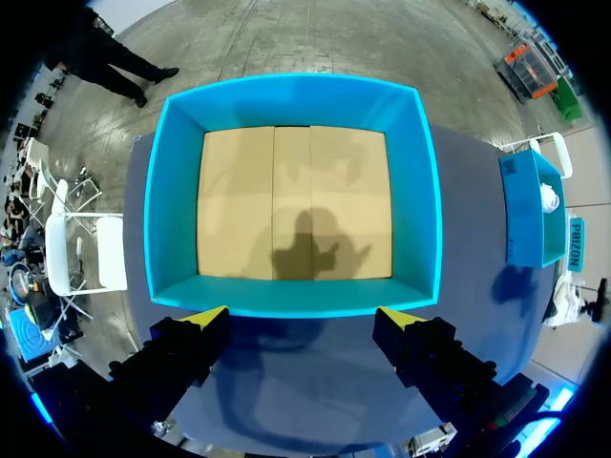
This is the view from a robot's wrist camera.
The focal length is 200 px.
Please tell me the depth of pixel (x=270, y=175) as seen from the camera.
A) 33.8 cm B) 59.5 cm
A) 33.8 cm
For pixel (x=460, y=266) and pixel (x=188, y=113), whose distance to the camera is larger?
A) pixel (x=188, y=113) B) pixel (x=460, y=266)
B) pixel (x=460, y=266)
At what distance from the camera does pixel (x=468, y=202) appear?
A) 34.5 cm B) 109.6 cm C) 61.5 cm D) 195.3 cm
A) 34.5 cm
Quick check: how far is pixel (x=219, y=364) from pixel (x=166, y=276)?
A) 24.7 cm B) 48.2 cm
A) 24.7 cm
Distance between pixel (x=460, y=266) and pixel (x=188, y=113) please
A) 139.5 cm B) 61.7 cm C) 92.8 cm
B) 61.7 cm
